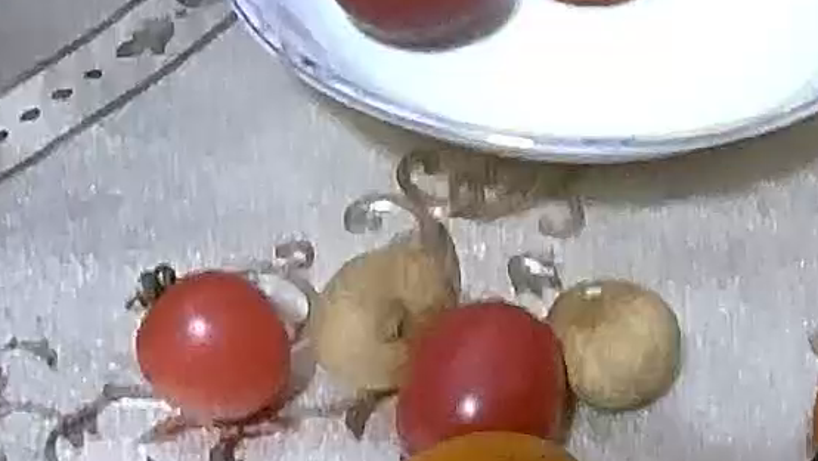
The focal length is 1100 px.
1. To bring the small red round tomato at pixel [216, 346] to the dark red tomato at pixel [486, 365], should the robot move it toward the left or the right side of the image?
Right
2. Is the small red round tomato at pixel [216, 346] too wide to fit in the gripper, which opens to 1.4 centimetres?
Yes
